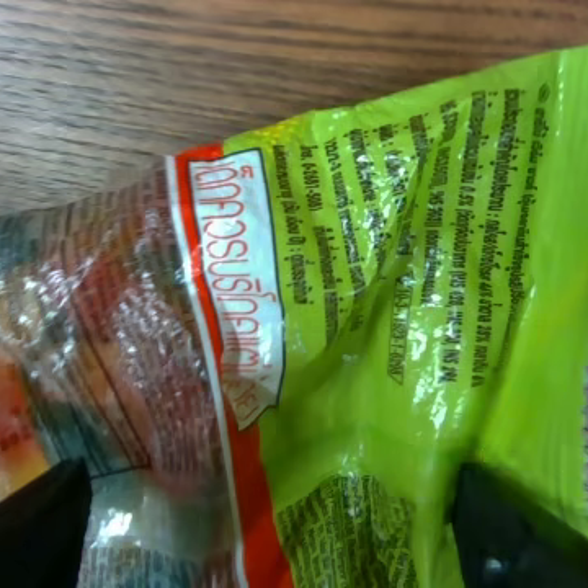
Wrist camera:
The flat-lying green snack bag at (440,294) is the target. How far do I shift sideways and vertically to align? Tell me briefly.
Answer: Jog 1.2 inches right and 1.3 inches up.
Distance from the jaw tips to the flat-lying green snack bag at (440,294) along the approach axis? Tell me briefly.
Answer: Around 0.5 inches forward.
